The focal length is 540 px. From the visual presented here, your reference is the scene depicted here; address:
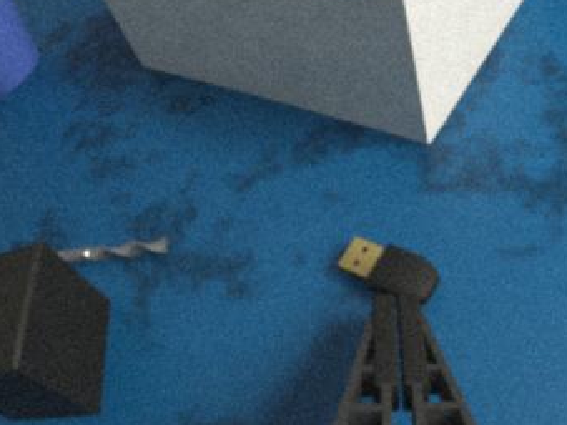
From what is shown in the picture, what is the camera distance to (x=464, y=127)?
0.197 m

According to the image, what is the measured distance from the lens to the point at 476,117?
0.649 ft

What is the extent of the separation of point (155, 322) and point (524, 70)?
0.583 feet

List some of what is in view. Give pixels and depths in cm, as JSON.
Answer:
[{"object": "cube", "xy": [24, 336], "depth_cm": 14.7}, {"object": "plug", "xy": [389, 269], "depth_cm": 16.2}]

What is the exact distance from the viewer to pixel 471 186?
0.591 feet

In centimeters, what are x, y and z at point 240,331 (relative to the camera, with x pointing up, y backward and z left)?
(-3.9, -17.6, 1.5)

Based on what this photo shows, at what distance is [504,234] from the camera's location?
6.49 inches

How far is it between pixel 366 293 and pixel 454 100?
8.8cm

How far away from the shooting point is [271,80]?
0.227 meters

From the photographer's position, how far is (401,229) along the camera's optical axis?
179mm

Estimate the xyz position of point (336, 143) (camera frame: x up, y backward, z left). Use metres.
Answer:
(0.027, -0.212, -0.021)

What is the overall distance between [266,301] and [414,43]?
0.318 feet

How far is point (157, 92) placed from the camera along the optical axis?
0.902ft

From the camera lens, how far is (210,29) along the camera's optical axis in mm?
223
